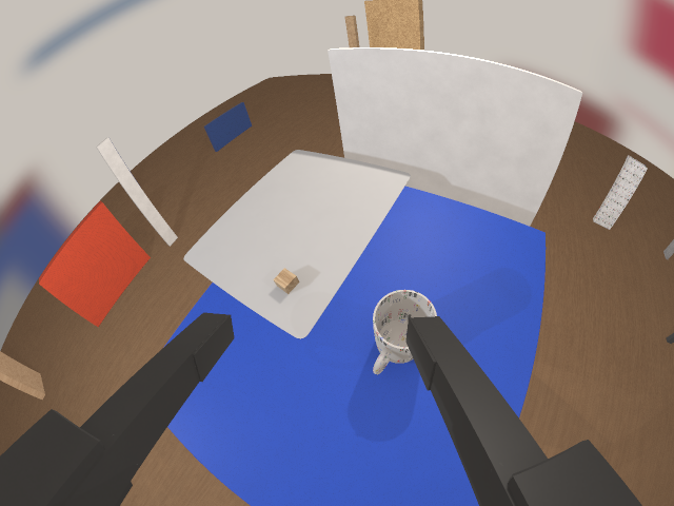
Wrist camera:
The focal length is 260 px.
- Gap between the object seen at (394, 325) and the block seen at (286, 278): 0.17 m
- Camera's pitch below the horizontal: 52 degrees
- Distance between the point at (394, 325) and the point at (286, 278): 0.20 m
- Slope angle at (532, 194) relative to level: 90 degrees
